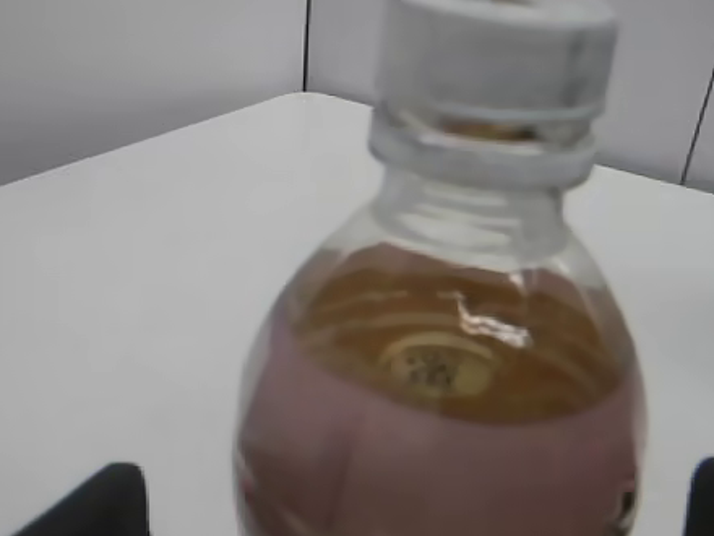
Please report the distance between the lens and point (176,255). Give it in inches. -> 17.8 inches
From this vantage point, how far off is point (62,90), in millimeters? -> 565 millimeters
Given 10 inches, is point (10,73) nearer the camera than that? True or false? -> false
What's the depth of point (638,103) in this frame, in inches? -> 23.8 inches
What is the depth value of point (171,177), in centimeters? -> 54.5 centimeters
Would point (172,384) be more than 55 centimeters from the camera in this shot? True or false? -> false
